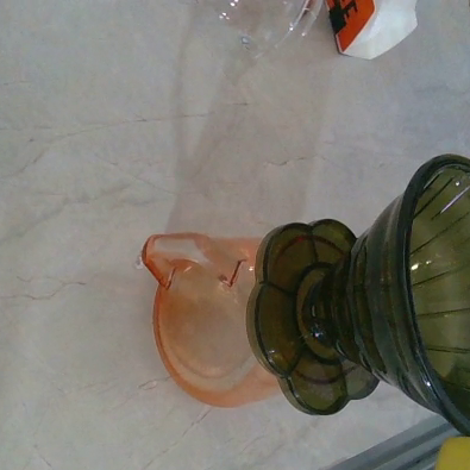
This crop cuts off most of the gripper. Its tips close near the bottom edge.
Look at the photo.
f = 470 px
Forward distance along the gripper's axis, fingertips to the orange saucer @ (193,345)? Approx. 164 mm.
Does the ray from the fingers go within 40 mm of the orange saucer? No
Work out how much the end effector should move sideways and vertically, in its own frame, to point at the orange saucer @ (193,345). Left 2 mm / down 79 mm.
